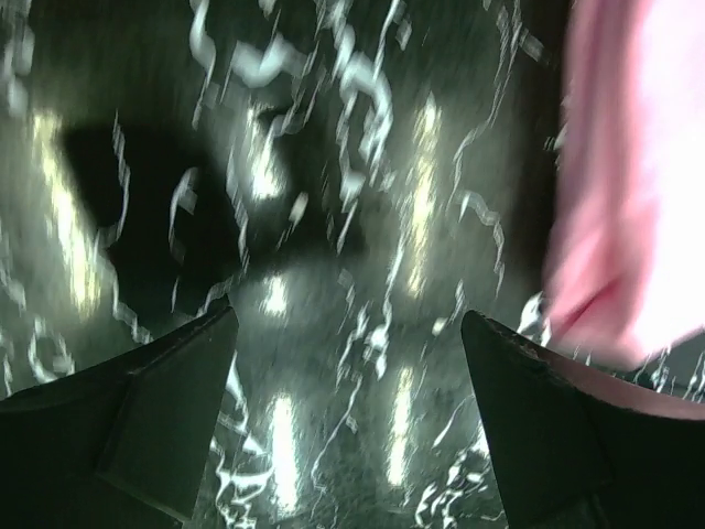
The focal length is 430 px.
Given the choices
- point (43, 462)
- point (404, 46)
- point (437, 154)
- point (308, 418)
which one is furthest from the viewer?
point (308, 418)

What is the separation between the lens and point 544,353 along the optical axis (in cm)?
10.4

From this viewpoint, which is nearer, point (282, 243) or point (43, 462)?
point (43, 462)

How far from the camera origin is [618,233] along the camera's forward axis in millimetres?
167

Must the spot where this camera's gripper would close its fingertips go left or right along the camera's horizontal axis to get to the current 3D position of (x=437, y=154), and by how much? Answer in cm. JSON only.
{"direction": "right", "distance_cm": 3.4}

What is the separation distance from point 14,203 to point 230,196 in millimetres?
60

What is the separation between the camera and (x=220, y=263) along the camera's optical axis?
0.495 ft

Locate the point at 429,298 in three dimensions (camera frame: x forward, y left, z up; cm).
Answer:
(19.2, -3.3, -1.3)

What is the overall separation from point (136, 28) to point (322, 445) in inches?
7.09

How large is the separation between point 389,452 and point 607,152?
0.565 feet

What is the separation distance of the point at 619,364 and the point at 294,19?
27.4cm

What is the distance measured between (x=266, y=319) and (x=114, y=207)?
6.5 centimetres

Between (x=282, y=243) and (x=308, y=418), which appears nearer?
(x=282, y=243)

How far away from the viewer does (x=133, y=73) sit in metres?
0.119

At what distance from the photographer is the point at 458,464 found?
0.828ft

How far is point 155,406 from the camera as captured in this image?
0.092 metres

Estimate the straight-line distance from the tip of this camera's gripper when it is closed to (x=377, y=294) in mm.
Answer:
35

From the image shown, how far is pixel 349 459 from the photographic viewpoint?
0.215 metres

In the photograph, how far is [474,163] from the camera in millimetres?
173

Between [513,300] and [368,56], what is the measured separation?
0.441ft

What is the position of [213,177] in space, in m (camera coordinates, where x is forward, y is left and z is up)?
(0.138, 0.046, 0.029)

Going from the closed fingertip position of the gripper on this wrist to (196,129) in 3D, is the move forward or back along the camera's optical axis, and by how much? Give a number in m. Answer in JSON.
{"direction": "back", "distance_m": 0.018}

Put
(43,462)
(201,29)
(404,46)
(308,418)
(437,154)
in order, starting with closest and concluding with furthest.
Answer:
(43,462) < (201,29) < (404,46) < (437,154) < (308,418)

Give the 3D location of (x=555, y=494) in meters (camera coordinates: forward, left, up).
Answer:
(0.084, -0.040, -0.045)

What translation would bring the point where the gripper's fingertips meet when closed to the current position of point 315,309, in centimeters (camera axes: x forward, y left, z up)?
(2.3, 1.4, 0.3)

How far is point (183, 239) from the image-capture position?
143 mm

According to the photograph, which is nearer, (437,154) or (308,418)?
(437,154)
